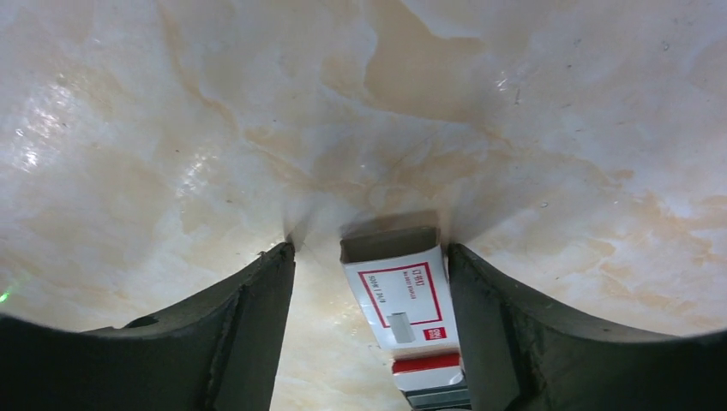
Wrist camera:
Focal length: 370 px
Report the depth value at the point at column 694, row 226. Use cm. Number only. 13.7
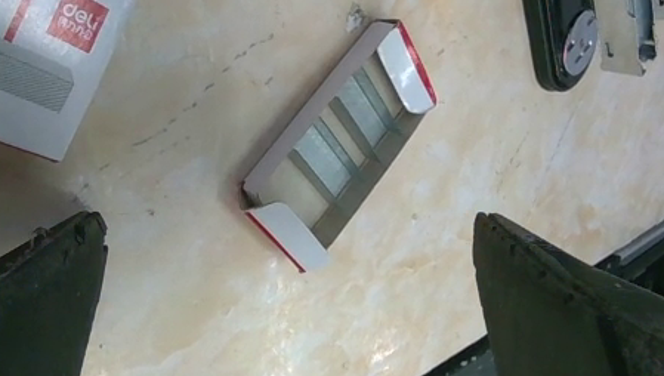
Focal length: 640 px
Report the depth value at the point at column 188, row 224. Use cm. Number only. 17.3
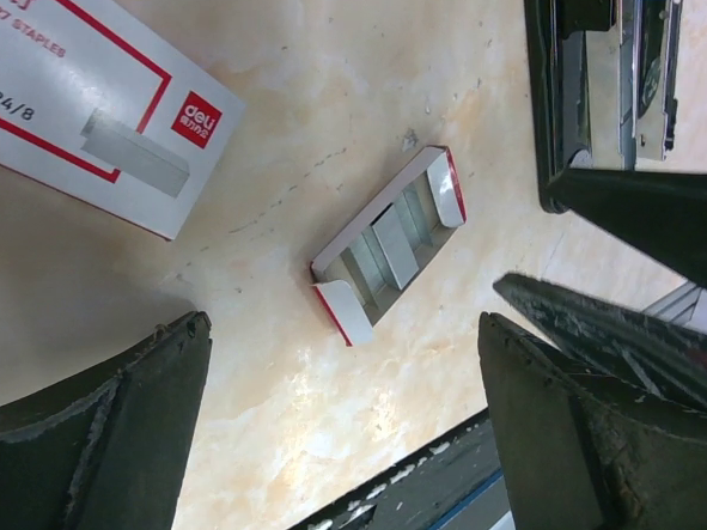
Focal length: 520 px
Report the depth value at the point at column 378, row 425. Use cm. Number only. 24.3
